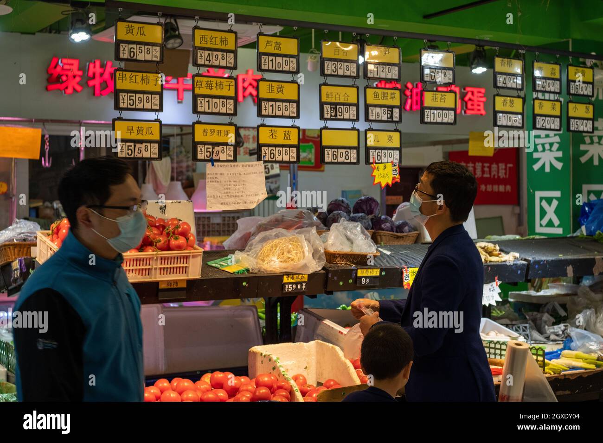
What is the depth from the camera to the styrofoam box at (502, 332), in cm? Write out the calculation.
Edges: (480, 334), (523, 338)
Real size across the view ≈ 33.7 cm
Apparent size = √((523 - 480)² + (338 - 334)²) = 43 px
Focal length ≈ 610 px
Depth = focal length · real size / apparent size = 610 · 33.7 / 43 = 478.1 cm
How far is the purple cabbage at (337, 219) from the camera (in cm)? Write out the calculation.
Edges: (326, 225), (349, 214)
Real size across the view ≈ 20.2 cm
Apparent size = √((349 - 326)² + (225 - 214)²) = 25 px
Depth = focal length · real size / apparent size = 610 · 20.2 / 25 = 492.9 cm
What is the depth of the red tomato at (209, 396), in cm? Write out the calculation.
Edges: (200, 398), (219, 398)
Real size across the view ≈ 10.5 cm
Apparent size = 219 - 200 = 19 px
Depth = focal length · real size / apparent size = 610 · 10.5 / 19 = 337.1 cm
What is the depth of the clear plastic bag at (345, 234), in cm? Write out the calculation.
Edges: (321, 238), (373, 241)
Real size across the view ≈ 34.6 cm
Apparent size = √((373 - 321)² + (241 - 238)²) = 52 px
Depth = focal length · real size / apparent size = 610 · 34.6 / 52 = 405.9 cm
